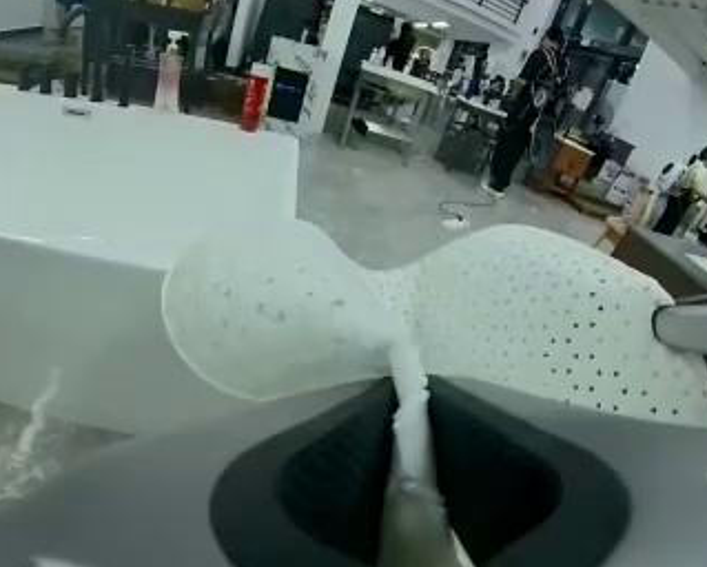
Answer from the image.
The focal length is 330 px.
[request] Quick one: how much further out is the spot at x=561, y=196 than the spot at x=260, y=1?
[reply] 124 cm
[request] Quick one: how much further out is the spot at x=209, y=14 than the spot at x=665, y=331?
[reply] 205 cm
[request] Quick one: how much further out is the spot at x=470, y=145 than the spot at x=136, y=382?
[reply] 287 cm
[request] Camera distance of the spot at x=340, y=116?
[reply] 316 cm
